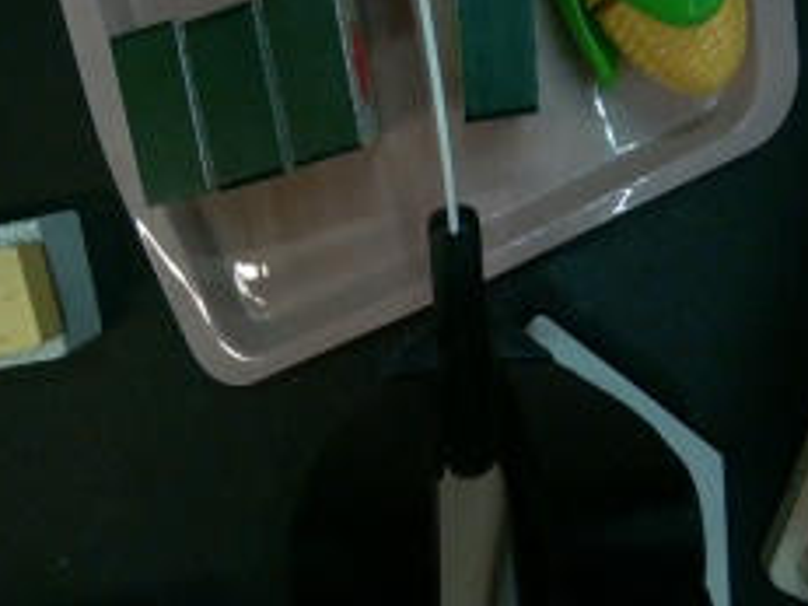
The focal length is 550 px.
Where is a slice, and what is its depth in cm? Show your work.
Pixel: (498, 19)
Edge pixels: (460, 25), (534, 23)
Size in pixels = √((534 − 460)² + (25 − 23)²) = 74 px
Actual size ≈ 2.0 cm
Depth = focal length × actual size / size in pixels = 550 × 2.0 / 74 = 14.9 cm
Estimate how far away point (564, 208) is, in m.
0.185
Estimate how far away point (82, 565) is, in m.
0.222
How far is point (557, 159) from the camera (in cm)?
18.8
